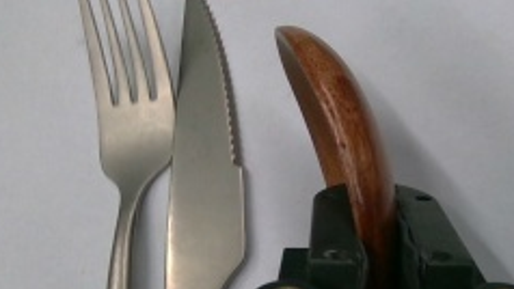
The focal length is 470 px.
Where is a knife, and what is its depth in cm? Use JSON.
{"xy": [204, 257], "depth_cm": 12.0}
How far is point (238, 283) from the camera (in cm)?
11.8
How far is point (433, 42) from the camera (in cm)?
13.7
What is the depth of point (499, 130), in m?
0.125
